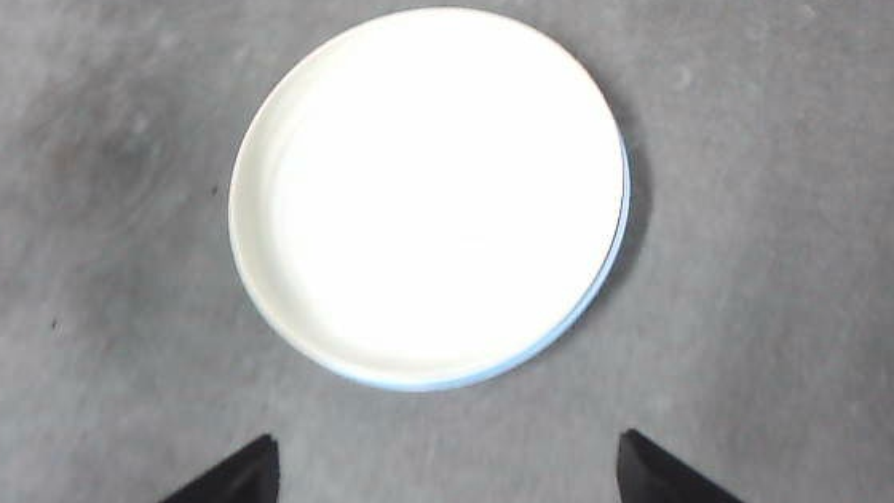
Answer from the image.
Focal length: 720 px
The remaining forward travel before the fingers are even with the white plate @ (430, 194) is 28.4 centimeters.
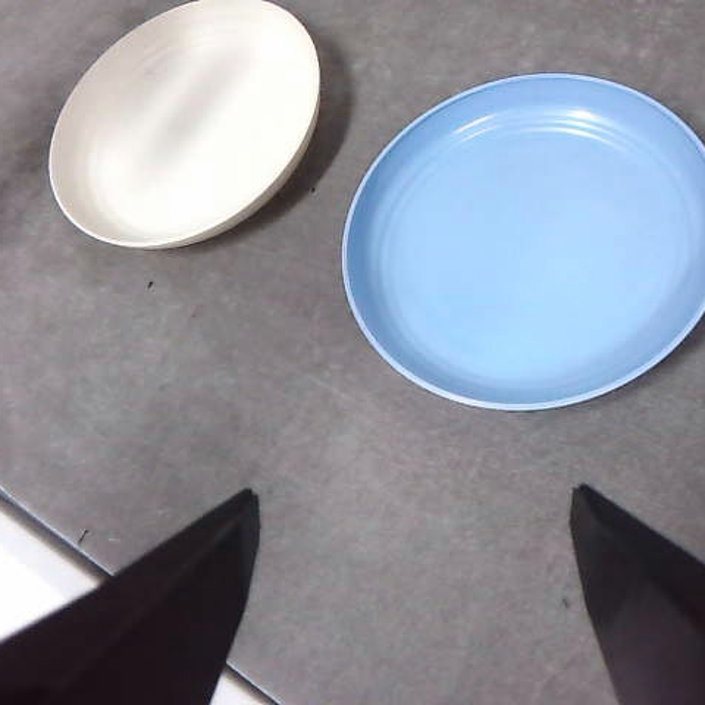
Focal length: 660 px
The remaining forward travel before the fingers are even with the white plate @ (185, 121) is 39.3 centimeters.
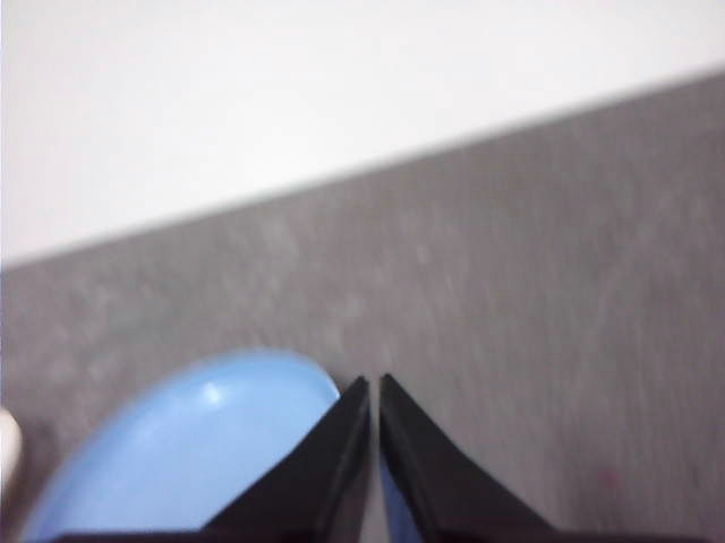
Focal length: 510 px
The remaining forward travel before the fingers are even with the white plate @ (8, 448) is 20.7 centimeters.
